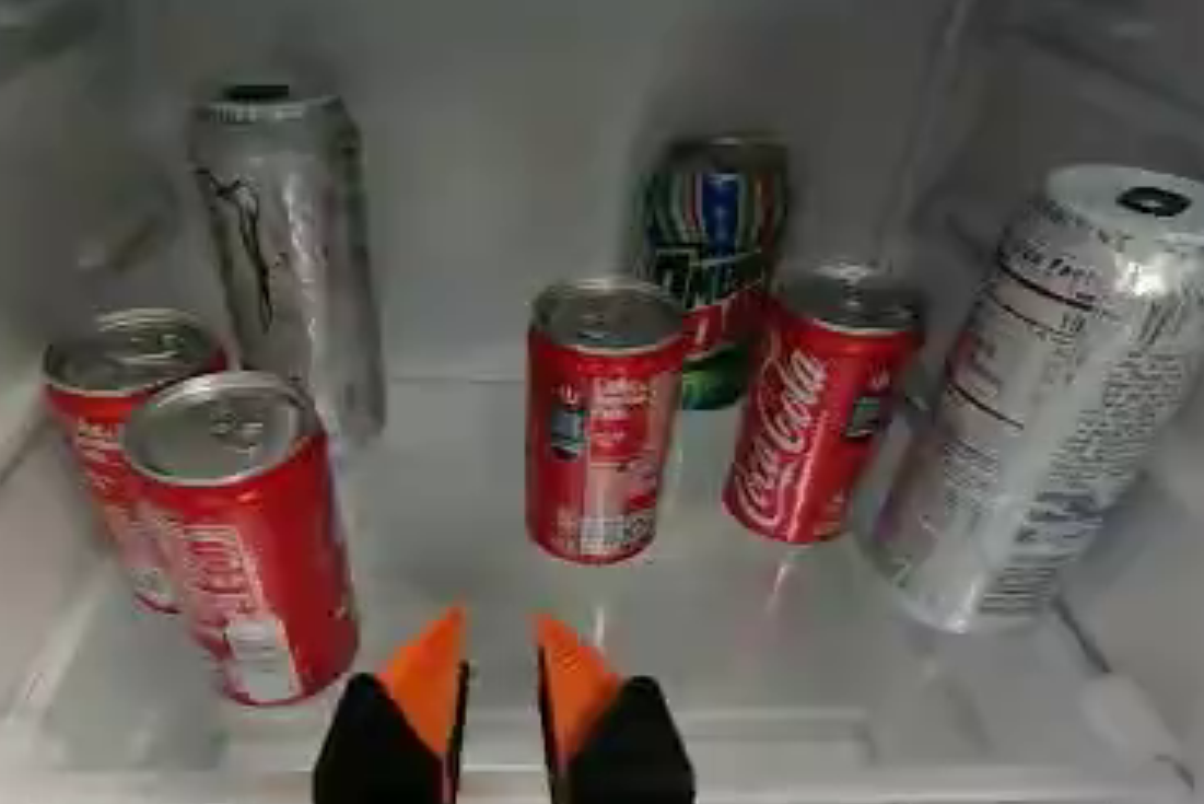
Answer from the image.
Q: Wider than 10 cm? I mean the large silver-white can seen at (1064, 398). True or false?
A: false
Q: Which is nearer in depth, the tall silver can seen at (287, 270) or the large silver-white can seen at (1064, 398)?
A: the large silver-white can
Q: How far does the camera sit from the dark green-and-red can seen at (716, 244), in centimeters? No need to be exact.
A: 34 cm
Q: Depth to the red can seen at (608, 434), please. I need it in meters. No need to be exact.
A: 0.28 m
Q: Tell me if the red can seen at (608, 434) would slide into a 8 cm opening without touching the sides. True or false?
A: true
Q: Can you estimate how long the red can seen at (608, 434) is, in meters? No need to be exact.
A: 0.11 m
